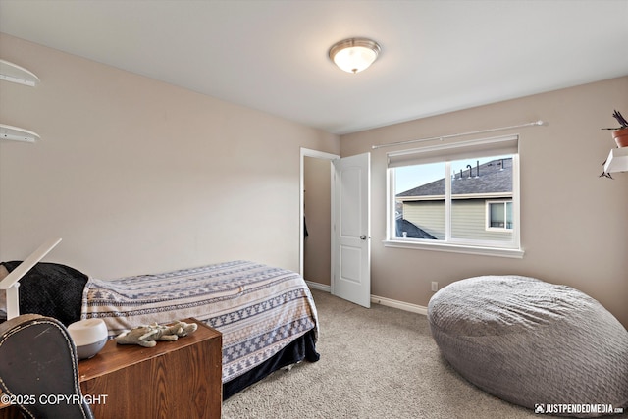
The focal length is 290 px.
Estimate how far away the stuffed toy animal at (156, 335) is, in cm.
137.3
